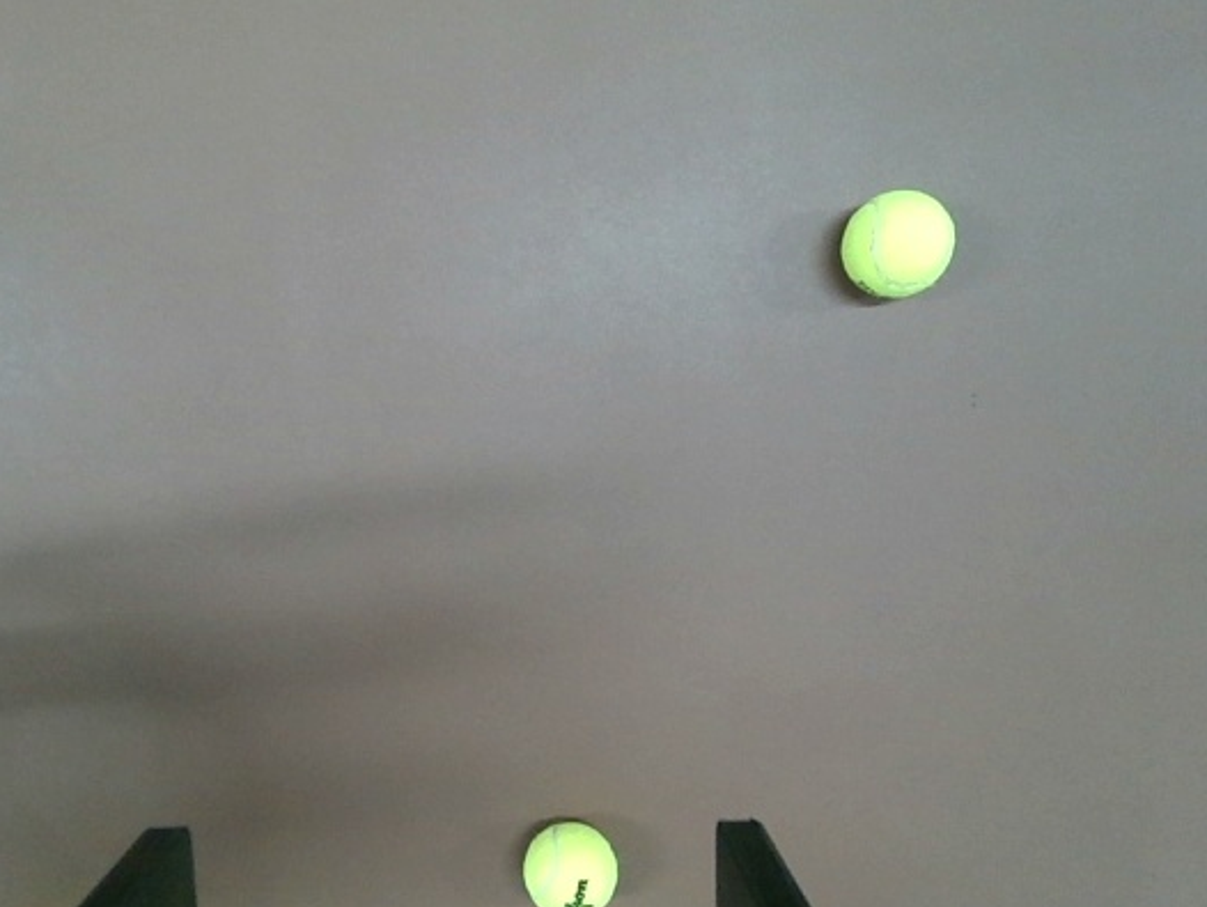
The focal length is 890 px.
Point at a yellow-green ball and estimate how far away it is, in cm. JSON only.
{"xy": [900, 235], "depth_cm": 53.9}
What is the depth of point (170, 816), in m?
0.687
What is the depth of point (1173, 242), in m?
0.588
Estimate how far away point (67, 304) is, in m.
0.611
